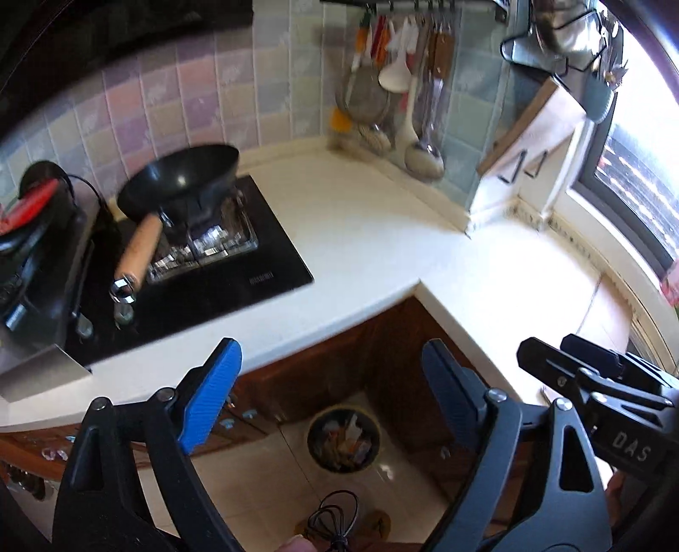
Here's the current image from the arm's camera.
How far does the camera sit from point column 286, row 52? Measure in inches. 22 inches.
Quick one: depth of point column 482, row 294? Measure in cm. 42 centimeters.
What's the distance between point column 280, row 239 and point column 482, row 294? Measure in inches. 15 inches.
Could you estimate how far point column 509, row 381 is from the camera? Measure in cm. 30 centimeters.
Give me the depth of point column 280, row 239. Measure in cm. 48 centimeters.
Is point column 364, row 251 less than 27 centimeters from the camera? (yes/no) No.
